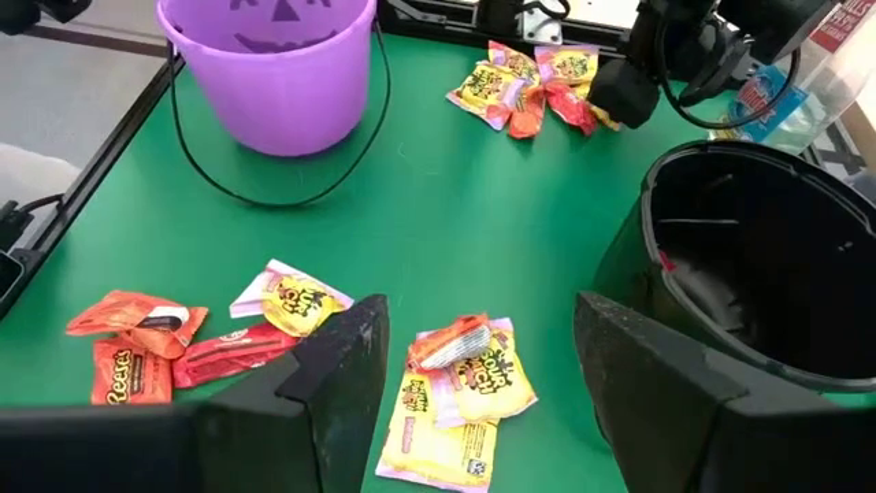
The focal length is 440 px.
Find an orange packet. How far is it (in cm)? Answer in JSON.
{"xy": [151, 321], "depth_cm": 31.6}
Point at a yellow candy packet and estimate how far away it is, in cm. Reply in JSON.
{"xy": [435, 458], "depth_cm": 30.7}
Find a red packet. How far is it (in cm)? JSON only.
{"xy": [216, 358], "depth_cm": 31.7}
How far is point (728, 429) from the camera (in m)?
0.06
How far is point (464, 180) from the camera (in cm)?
45.3
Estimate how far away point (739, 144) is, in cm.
32.0
